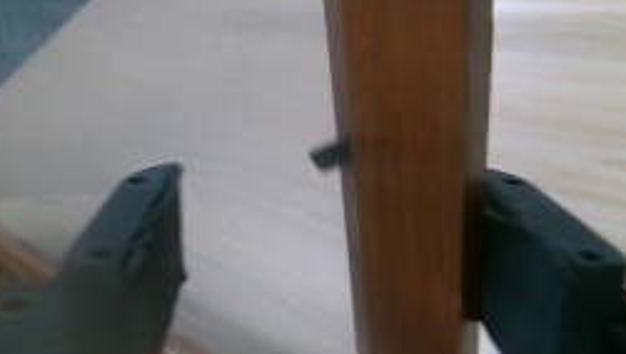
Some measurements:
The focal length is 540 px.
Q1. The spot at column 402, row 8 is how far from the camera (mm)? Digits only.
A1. 64

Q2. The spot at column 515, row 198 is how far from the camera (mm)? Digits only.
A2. 84

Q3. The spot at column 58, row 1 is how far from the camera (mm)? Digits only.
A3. 135

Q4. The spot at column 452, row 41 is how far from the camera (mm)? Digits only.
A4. 63

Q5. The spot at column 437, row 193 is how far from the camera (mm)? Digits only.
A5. 73

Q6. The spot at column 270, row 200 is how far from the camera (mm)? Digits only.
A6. 98

